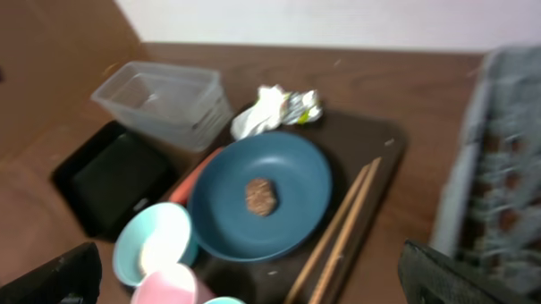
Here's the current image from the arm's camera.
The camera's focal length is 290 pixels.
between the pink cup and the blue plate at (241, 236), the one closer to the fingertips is the pink cup.
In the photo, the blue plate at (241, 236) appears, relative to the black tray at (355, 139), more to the left.
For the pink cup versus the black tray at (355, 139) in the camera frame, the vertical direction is down.
